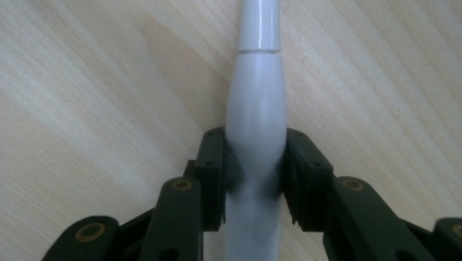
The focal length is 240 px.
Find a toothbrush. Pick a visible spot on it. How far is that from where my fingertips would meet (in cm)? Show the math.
Where the fingertips would meet: pixel (249, 148), depth ≈ 11.2 cm
Toothbrush: pixel (255, 129), depth ≈ 8.1 cm
Ahead = object depth - fingertip depth = 8.1 - 11.2 = -3.1 cm
Right of the fingertips ≈ 0.0 cm
Down from the fingertips ≈ -0.9 cm
Distance = sqrt(ahead^2 + right^2 + down^2) = sqrt((-3.1)^2 + 0.0^2 + (-0.9)^2) = 3.2 cm
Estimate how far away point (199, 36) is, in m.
0.099
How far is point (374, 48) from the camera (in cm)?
10.1
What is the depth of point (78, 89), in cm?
10.5
